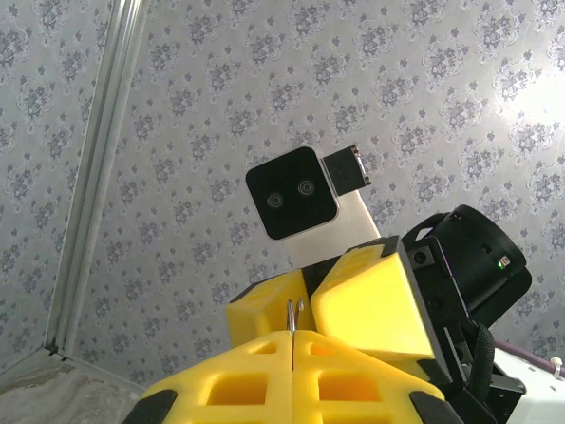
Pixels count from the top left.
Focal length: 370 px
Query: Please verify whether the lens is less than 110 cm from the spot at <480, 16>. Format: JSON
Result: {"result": true}
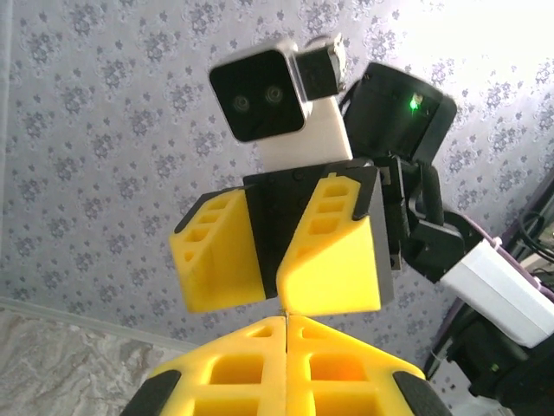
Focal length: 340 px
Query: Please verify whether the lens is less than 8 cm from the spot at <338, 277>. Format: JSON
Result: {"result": false}
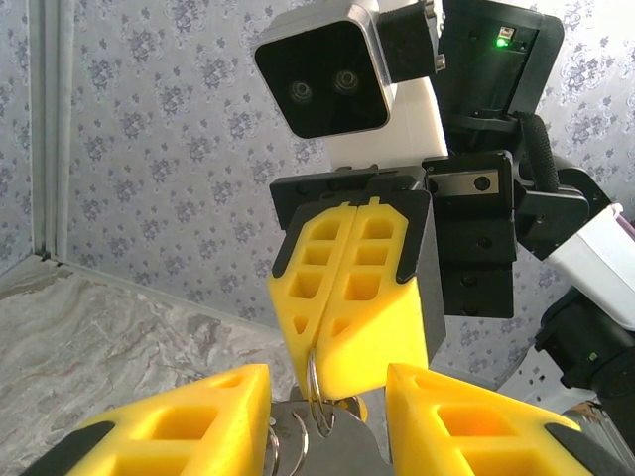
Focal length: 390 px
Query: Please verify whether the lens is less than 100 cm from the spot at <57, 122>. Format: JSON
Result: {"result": true}
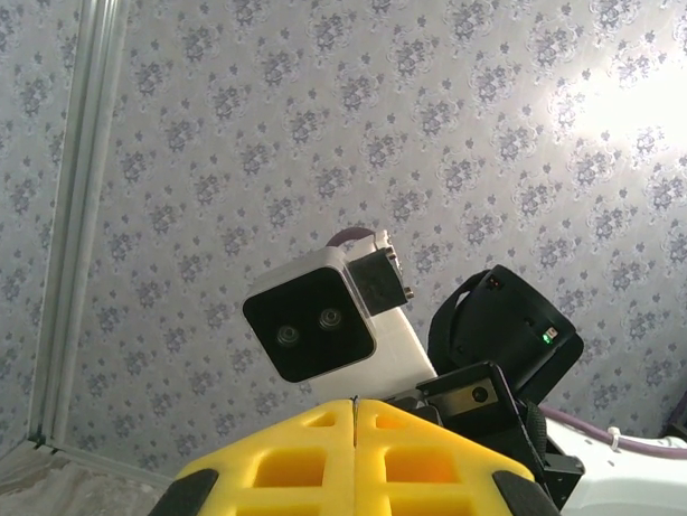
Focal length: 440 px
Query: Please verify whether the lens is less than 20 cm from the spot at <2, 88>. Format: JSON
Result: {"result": false}
